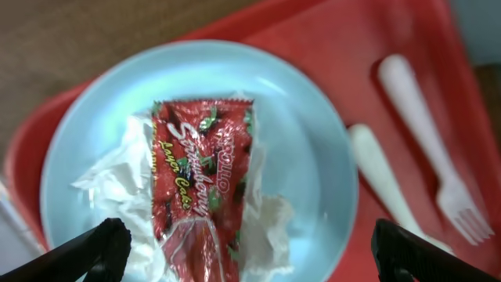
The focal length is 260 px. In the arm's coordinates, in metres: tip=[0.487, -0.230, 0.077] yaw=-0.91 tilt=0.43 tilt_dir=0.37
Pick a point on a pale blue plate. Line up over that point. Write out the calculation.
Pale blue plate: at (304, 134)
Going straight down, the gripper lands at: (239, 200)
Offset right in the image ≈ 0.047 m
Offset up in the image ≈ 0.036 m
Image right, in the arm's axes = (cos(yaw), sin(yaw)) = (cos(-0.91), sin(-0.91)) = (0.614, -0.790)
Image up, in the arm's axes = (-sin(yaw), cos(yaw)) = (0.790, 0.614)
Move = offset right * image right + offset up * image up = 0.047 * (0.614, -0.790) + 0.036 * (0.790, 0.614) = (0.057, -0.015) m
Goal = tip + move = (0.487, -0.230) + (0.057, -0.015) = (0.544, -0.245) m
Length of the move = sqrt(0.057^2 + (-0.015)^2) = 0.059 m
Already lined up (within 0.02 m)? 0.059 >= 0.02, so no
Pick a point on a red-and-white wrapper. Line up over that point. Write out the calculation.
Red-and-white wrapper: at (199, 180)
Going straight down, the gripper lands at: (239, 200)
Offset right in the image ≈ -0.021 m
Offset up in the image ≈ 0.010 m
Image right, in the arm's axes = (cos(yaw), sin(yaw)) = (cos(-0.91), sin(-0.91)) = (0.614, -0.790)
Image up, in the arm's axes = (-sin(yaw), cos(yaw)) = (0.790, 0.614)
Move = offset right * image right + offset up * image up = -0.021 * (0.614, -0.790) + 0.010 * (0.790, 0.614) = (-0.005, 0.023) m
Goal = tip + move = (0.487, -0.230) + (-0.005, 0.023) = (0.482, -0.207) m
Length of the move = sqrt((-0.005)^2 + 0.023^2) = 0.024 m
Already lined up (within 0.02 m)? 0.024 >= 0.02, so no
